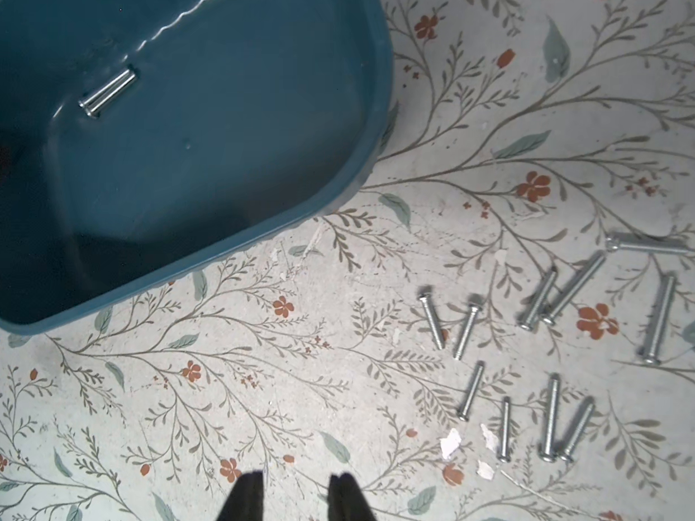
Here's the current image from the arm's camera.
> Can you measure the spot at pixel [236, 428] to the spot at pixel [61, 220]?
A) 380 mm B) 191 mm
B
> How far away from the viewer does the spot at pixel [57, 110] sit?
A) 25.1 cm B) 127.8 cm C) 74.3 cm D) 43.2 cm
A
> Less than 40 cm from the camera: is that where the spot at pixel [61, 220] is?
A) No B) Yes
B
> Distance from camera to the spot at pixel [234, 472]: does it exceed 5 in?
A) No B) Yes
B
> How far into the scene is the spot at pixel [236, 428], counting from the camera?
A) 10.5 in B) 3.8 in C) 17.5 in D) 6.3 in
A
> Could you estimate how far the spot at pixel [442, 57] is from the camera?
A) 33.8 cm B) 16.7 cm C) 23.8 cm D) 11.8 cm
C
